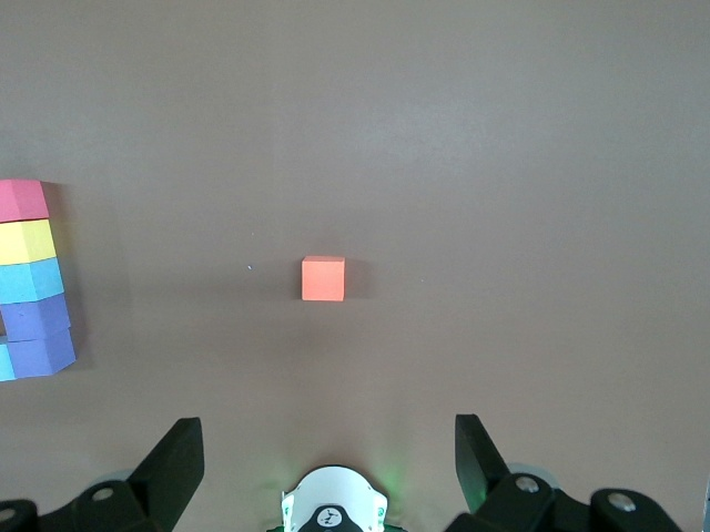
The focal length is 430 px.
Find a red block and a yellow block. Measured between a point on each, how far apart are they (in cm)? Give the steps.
Red block: at (23, 202), depth ≈ 64.1 cm
Yellow block: at (26, 241), depth ≈ 64.0 cm
Offset across the image ≈ 5.9 cm
Depth offset = 64.1 - 64.0 = 0.1 cm
Distance = √(offset across the image² + depth offset²) = √(5.9² + 0.1²) = 5.9 cm
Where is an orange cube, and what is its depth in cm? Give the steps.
Location: (324, 272)
Opposite edges: (323, 256), (323, 300)
Size in the image = 300 - 256 = 44 px
Real size ≈ 6.7 cm
Depth = focal length × real size / size in the image = 430 × 6.7 / 44 = 65.5 cm
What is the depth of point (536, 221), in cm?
68.5
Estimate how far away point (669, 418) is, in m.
0.745
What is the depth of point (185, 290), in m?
0.709
